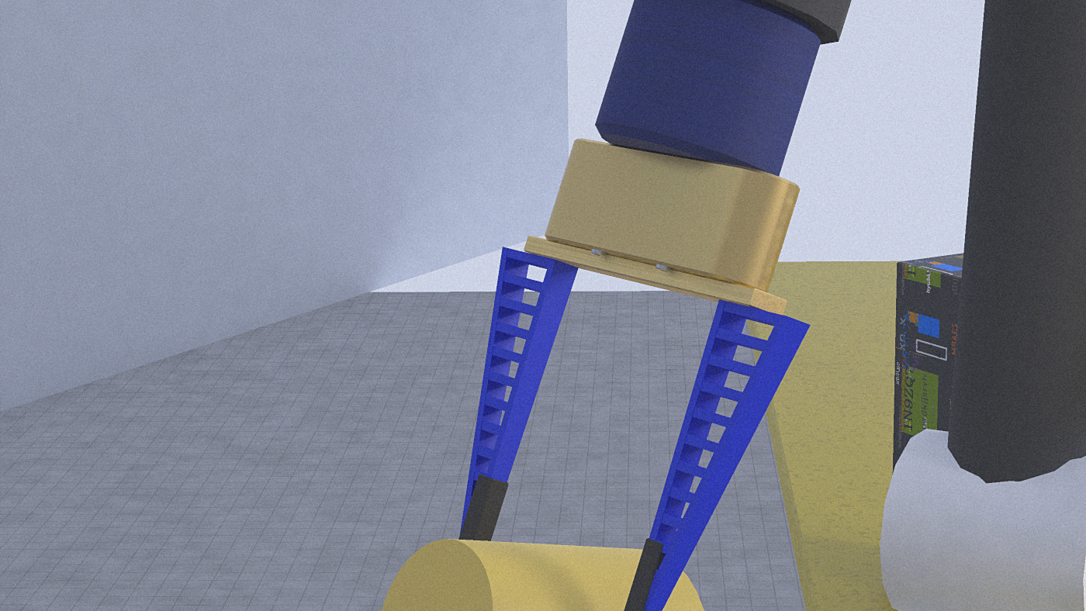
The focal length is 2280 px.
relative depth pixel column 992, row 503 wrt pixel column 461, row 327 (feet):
-13.3
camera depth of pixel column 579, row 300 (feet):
17.9
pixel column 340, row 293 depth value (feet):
17.9
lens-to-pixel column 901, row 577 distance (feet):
3.8
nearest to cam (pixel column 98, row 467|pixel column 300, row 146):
pixel column 98, row 467
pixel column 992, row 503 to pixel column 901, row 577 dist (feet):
0.2
